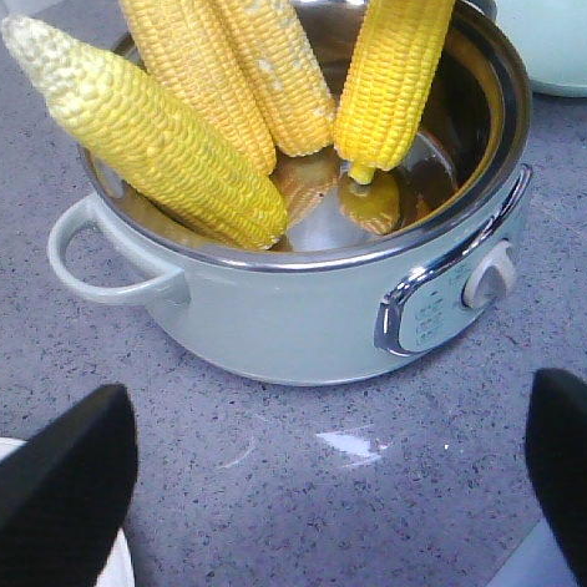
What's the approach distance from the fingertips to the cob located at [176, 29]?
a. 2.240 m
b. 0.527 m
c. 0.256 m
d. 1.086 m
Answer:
c
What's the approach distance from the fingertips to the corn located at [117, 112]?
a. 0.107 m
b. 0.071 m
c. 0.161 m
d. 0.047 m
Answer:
c
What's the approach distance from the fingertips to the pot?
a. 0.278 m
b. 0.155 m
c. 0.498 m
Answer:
b
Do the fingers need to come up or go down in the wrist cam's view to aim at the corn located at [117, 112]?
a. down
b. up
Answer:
b
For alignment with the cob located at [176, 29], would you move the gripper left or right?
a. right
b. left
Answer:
b
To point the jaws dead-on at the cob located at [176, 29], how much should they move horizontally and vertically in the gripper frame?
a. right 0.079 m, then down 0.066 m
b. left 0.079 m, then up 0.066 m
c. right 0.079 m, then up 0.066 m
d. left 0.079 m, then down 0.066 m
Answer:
b
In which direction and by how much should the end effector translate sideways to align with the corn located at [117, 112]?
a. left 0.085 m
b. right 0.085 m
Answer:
a
